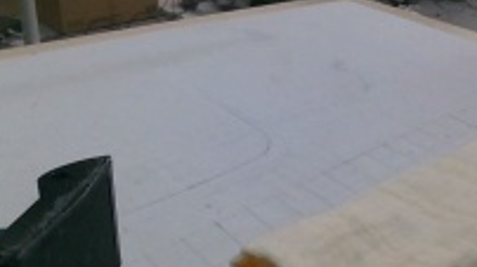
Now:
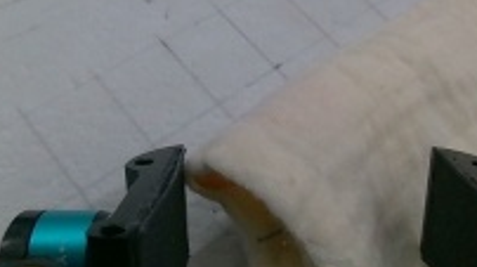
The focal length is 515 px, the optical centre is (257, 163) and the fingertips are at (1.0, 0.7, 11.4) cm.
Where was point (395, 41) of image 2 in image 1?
[337, 210]
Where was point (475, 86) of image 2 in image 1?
[381, 226]
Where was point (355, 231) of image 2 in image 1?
out of view
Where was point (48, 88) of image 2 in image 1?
[158, 245]
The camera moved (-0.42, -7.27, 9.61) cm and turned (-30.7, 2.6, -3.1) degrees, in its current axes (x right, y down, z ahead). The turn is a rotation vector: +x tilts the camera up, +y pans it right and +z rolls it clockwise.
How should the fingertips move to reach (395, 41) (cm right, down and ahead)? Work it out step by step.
In image 1: (337, 210)
Lens distortion: small
Without the rotation = (337, 210) rotated by (30.7, -2.6, 3.1) degrees = (325, -77)
Parallax in y = -77 − 41 = -118 px
Pixels from centre = -77 − 163 = -240 px
Depth = (focal length × move down − pixels from centre × move ahead) ÷ parallax = (515 × (-7.27) − (-240) × 9.61) ÷ (-118) = (-3744.05 − (-2306.4)) ÷ (-118) = -1437.65 ÷ (-118) = 12.2 cm
Right of the camera = (x − centre x) × depth ÷ focal length = (395 − 257) × 12.2 ÷ 515 = 3.3 cm
Down from the camera = (y − centre y) × depth ÷ focal length = (41 − 163) × 12.2 ÷ 515 = -2.9 cm
From the fingertips = (right, down, depth) − fingertips = (3.3, -2.9, 12.2) − (1.0, 0.7, 11.4) = (2.3, -3.6, 0.8) cm
Would the fingertips close on that exact spot? no
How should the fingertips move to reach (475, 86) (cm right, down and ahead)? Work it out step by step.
In image 1: (381, 226)
Lens distortion: small
Without the rotation = (381, 226) rotated by (30.7, -2.6, 3.1) degrees = (369, -56)
Parallax in y = -56 − 86 = -142 px
Pixels from centre = -56 − 163 = -219 px
Depth = (focal length × move down − pixels from centre × move ahead) ÷ parallax = (515 × (-7.27) − (-219) × 9.61) ÷ (-142) = (-3744.05 − (-2104.59)) ÷ (-142) = -1639.46 ÷ (-142) = 11.5 cm
Right of the camera = (x − centre x) × depth ÷ focal length = (475 − 257) × 11.5 ÷ 515 = 4.9 cm
Down from the camera = (y − centre y) × depth ÷ focal length = (86 − 163) × 11.5 ÷ 515 = -1.7 cm
From the fingertips = (right, down, depth) − fingertips = (4.9, -1.7, 11.5) − (1.0, 0.7, 11.4) = (3.9, -2.4, 0.1) cm
Would the fingertips close on that exact spot? no
